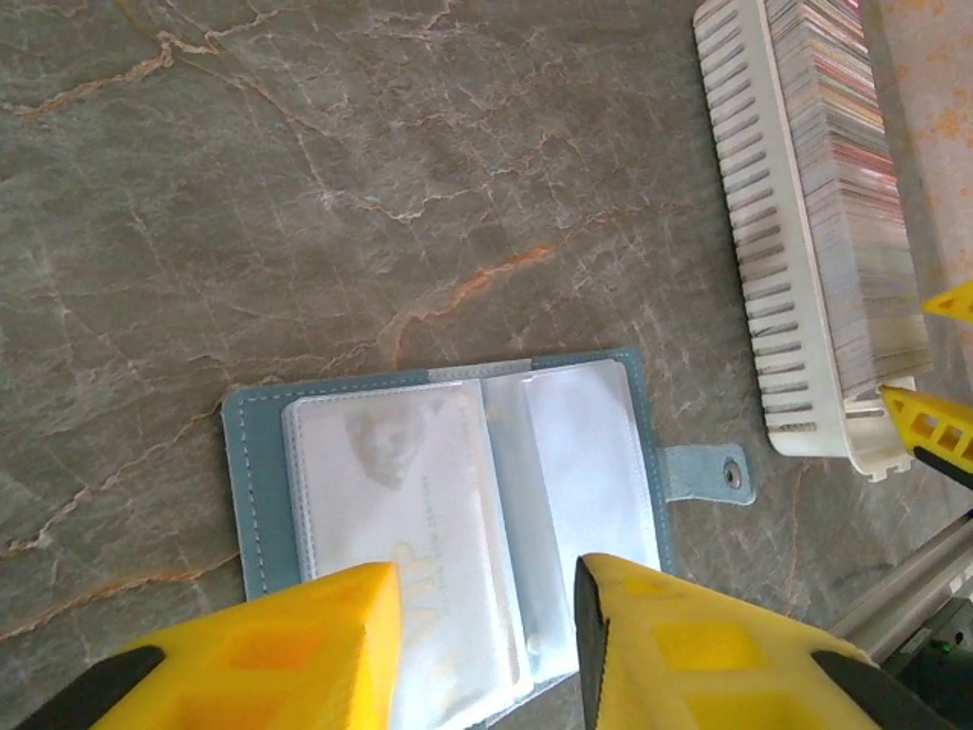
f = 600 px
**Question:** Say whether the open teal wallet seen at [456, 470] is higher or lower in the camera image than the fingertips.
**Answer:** Higher

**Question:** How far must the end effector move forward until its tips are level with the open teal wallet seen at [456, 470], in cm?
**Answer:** 7.2 centimeters

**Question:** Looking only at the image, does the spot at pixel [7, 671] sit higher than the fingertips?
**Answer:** No

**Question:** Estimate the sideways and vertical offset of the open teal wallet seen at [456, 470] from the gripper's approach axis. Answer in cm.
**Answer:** Left 0.9 centimeters; down 2.9 centimeters

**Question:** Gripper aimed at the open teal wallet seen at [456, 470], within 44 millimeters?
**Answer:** Yes

